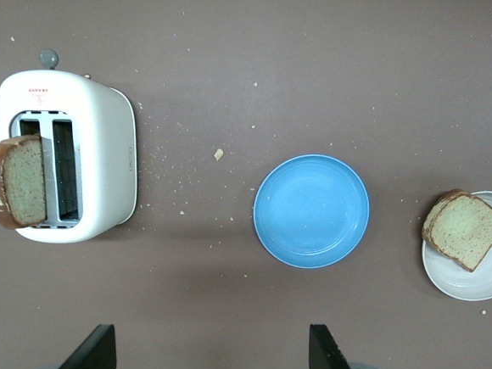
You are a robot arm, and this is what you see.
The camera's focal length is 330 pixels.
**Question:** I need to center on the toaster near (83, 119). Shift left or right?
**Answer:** left

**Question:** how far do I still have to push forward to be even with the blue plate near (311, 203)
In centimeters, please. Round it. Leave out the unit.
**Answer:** 42

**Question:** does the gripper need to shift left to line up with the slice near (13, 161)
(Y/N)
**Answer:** Y

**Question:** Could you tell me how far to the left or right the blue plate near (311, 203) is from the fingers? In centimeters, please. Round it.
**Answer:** right 15

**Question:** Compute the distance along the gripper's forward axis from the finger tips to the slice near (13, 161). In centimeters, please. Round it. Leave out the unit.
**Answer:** 21

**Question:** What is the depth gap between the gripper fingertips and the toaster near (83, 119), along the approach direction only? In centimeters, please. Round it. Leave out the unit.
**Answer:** 26

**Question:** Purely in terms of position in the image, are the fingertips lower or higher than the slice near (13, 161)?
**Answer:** lower

